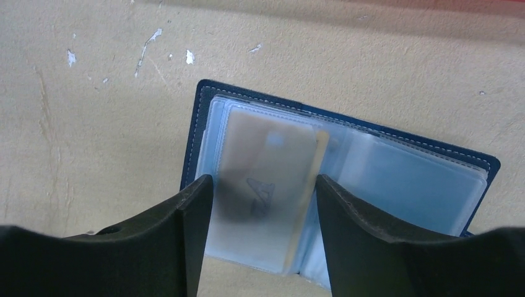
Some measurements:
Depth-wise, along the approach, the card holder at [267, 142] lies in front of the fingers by 1.5 cm.
